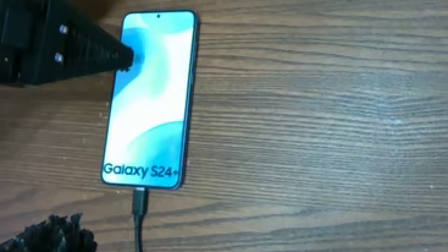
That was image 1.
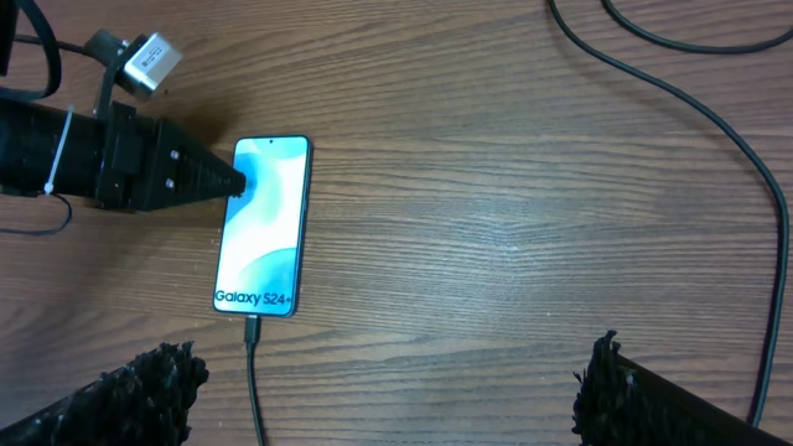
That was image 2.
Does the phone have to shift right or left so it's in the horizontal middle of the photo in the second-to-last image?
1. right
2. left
1
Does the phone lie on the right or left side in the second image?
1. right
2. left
2
